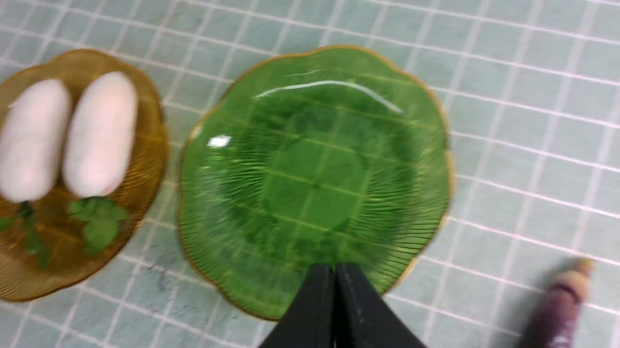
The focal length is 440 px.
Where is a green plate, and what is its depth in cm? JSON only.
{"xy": [317, 179], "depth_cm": 41.9}
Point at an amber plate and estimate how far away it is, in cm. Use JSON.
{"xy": [29, 283], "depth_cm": 42.4}
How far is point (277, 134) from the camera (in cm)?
43.6
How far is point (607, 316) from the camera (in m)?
0.35
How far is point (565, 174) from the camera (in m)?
0.38
